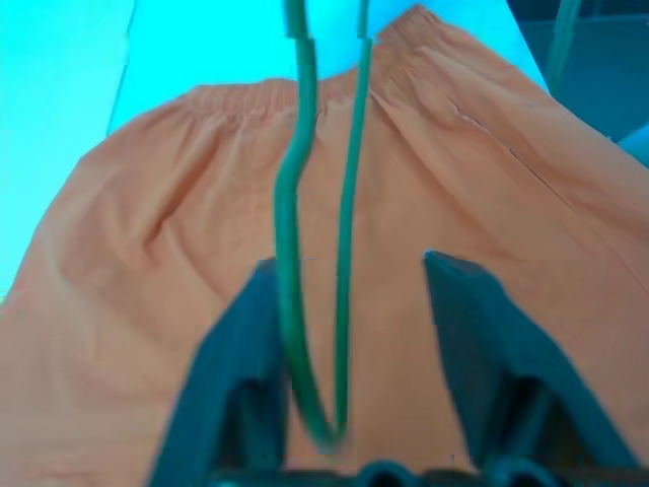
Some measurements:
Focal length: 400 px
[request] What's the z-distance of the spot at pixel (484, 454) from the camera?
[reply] About 7.4 cm.
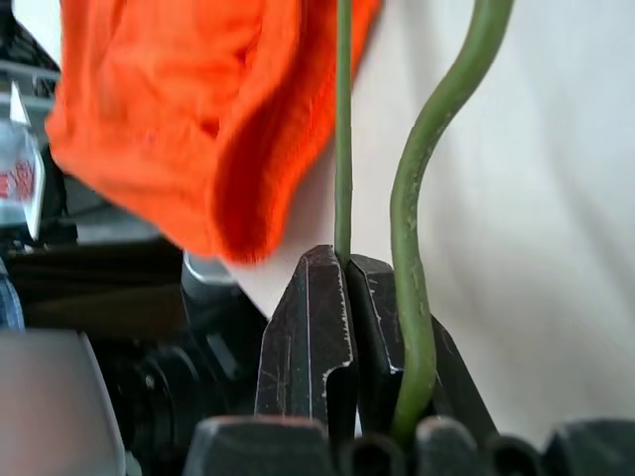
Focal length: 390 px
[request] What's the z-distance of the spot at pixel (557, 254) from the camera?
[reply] About 11.9 cm.
